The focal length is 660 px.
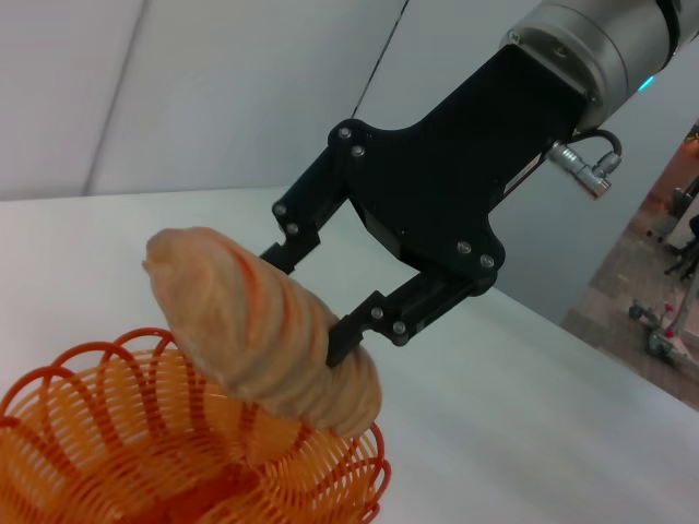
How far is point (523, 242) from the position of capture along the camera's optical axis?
30.74 inches

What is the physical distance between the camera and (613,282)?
2924 millimetres

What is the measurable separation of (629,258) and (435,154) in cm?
359.9

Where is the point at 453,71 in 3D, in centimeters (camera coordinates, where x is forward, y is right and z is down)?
(76.7, 12.8, -22.3)

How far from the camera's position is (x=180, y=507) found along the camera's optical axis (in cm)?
27.6

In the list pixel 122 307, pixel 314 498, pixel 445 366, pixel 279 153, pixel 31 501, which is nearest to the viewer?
pixel 31 501

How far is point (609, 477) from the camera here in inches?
18.62

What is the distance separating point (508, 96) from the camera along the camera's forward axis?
20.6 cm

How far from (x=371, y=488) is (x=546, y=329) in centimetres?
46.4

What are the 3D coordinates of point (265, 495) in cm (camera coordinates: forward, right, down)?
(30.0, -3.4, 10.3)

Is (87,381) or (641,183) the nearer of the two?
(87,381)

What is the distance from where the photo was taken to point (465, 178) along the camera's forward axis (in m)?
0.20

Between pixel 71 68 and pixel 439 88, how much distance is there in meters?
0.46

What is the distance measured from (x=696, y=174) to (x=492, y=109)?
11.815 feet

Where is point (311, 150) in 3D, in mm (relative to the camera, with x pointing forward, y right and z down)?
(773, -35, -134)

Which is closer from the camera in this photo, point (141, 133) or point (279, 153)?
point (141, 133)

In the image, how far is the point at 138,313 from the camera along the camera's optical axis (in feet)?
1.29

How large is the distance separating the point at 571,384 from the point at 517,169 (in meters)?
0.45

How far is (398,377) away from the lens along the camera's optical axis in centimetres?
46.6

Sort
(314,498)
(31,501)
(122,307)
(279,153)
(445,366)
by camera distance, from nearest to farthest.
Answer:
(31,501), (314,498), (122,307), (445,366), (279,153)

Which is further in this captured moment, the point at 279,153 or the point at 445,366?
the point at 279,153

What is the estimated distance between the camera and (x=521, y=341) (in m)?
0.65

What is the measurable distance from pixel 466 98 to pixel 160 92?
361mm
